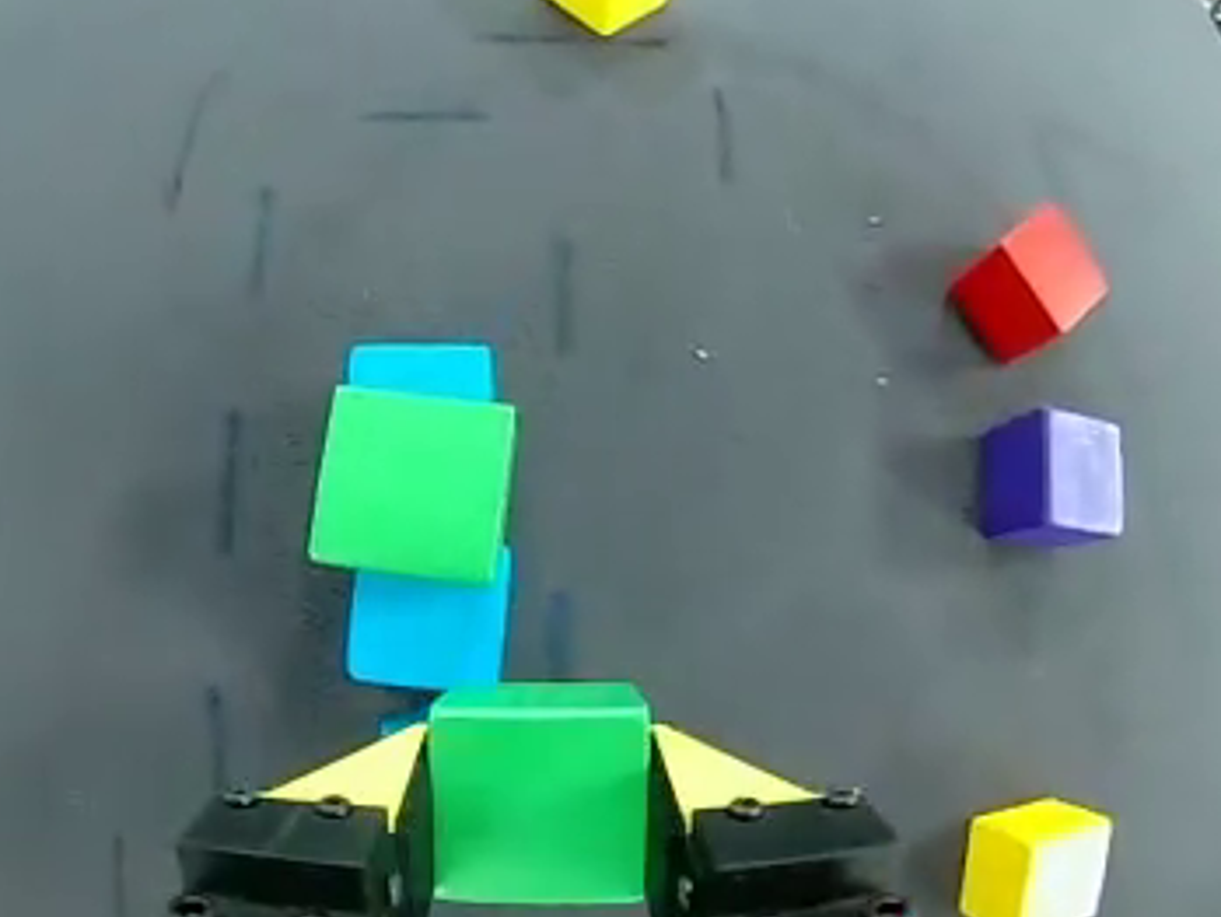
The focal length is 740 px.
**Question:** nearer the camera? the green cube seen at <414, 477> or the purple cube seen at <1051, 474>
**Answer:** green cube

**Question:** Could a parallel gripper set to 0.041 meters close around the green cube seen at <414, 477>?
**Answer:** yes

